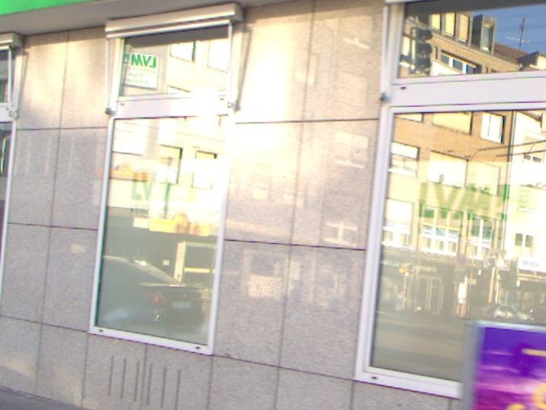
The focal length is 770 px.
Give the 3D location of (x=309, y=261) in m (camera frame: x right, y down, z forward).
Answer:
(0.26, 0.39, 5.54)

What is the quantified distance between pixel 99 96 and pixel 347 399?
11.7 ft

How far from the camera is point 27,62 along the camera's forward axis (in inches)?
313

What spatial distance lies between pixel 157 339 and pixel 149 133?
76.8 inches

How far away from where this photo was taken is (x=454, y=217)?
4920 millimetres

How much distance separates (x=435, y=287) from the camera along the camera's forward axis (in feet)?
16.0

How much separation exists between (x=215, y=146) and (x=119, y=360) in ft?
20.3

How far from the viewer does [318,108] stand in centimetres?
570

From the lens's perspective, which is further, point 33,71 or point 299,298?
point 33,71

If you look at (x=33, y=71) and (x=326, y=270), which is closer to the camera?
(x=326, y=270)

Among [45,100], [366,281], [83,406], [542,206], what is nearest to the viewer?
[542,206]

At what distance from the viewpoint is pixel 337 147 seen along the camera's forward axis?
18.1 feet

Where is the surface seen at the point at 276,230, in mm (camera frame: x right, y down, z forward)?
(31, 185, 5798)

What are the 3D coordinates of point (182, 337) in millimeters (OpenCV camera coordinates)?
(-737, 1058, 6459)

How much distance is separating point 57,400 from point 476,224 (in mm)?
4260

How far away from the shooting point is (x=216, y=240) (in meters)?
5.95

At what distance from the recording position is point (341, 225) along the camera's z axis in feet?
17.8

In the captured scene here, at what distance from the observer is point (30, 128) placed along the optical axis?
25.6 ft

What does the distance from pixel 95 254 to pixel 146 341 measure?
978mm

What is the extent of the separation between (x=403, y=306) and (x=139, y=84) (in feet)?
10.9

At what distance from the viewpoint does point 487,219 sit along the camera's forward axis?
15.5 feet

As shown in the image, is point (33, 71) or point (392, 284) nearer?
point (392, 284)

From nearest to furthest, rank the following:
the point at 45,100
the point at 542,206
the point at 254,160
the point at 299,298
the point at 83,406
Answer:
the point at 542,206, the point at 299,298, the point at 254,160, the point at 83,406, the point at 45,100
